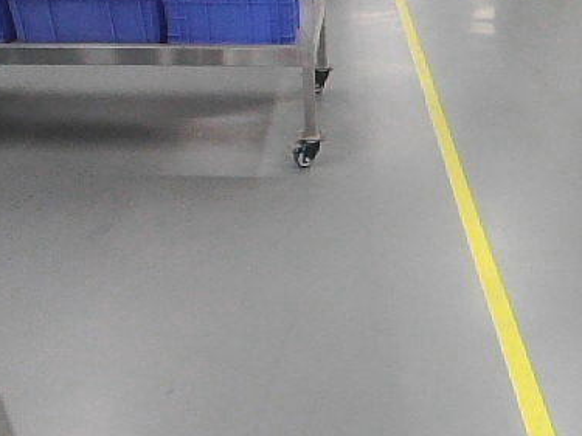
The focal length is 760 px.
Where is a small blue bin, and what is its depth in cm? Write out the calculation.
Position in the image: (216, 6)
Endpoints: (163, 6), (297, 6)
Size in the image = 297 - 163 = 134 px
Physical size ≈ 41.0 cm
Distance = focal length * physical size / size in the image = 760 * 41.0 / 134 = 232.5 cm
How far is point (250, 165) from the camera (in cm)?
259.8
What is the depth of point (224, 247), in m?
2.138
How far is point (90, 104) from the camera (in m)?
3.040
